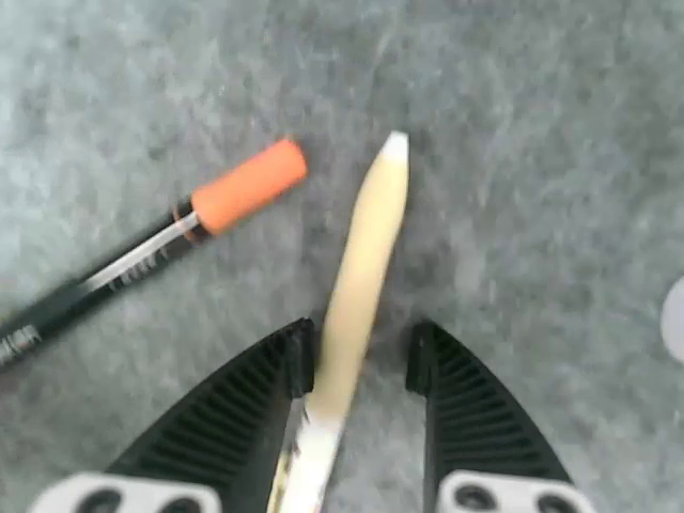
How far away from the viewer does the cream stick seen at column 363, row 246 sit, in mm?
Estimated at 112 millimetres.
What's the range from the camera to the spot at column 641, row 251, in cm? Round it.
Maybe 12 centimetres.
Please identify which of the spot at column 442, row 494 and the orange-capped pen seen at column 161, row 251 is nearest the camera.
The spot at column 442, row 494 is nearer the lens.
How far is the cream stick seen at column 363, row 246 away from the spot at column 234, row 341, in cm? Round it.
Around 4 centimetres.
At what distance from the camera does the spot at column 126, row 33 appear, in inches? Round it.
The depth is 4 inches.
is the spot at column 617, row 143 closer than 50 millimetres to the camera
no
